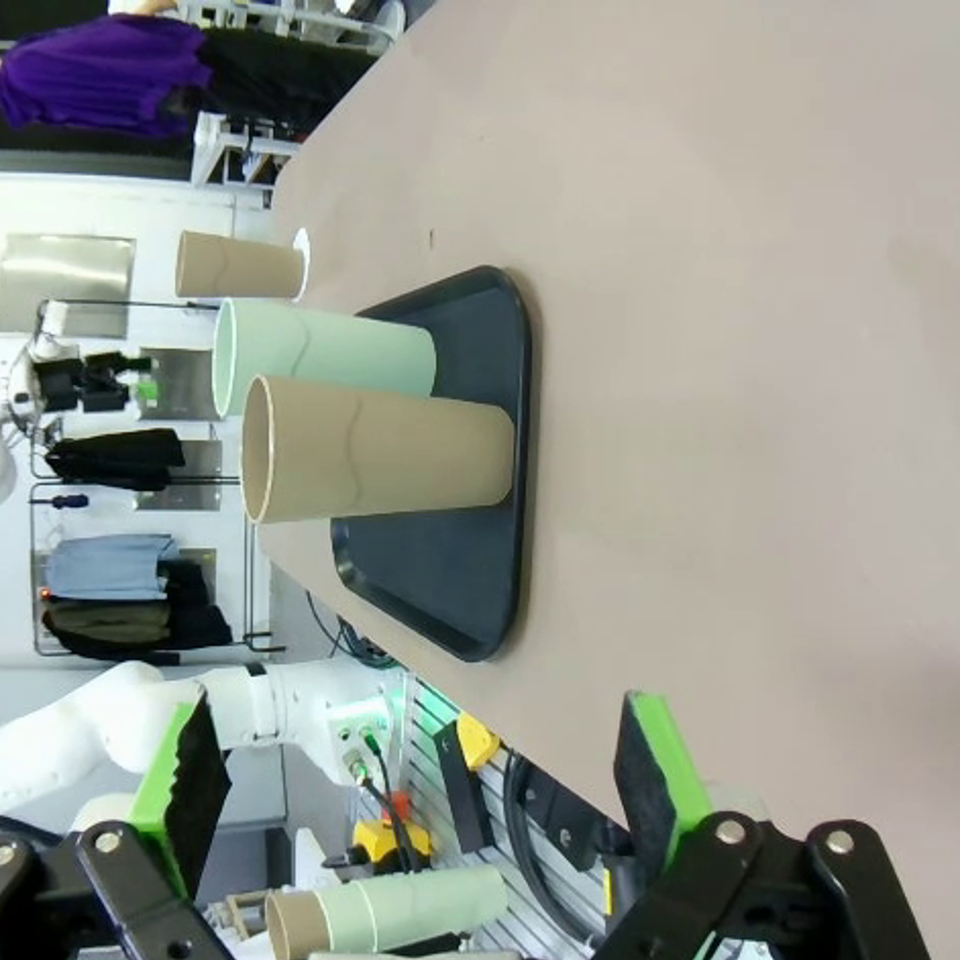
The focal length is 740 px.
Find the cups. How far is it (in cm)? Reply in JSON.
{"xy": [369, 449], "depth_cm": 40.4}
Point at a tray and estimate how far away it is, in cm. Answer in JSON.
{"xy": [451, 569], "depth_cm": 53.0}
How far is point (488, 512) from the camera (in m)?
0.483
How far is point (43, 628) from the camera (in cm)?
395.4
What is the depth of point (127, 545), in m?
3.985
